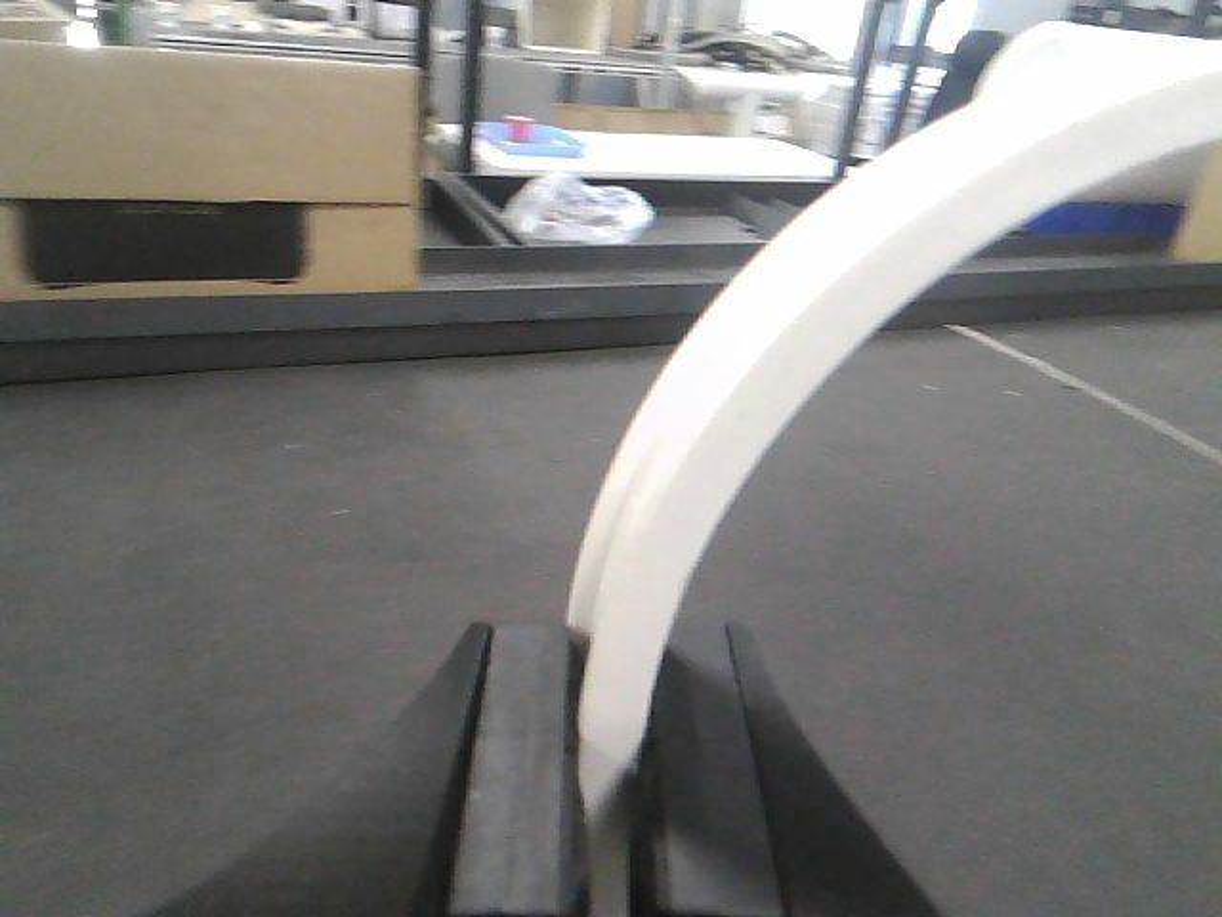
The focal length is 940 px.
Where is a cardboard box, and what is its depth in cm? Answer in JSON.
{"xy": [167, 172], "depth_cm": 87.7}
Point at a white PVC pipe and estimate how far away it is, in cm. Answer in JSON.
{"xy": [1058, 128], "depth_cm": 8.7}
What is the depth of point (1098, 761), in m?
0.567
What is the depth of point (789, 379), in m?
0.092
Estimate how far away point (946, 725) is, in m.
0.582
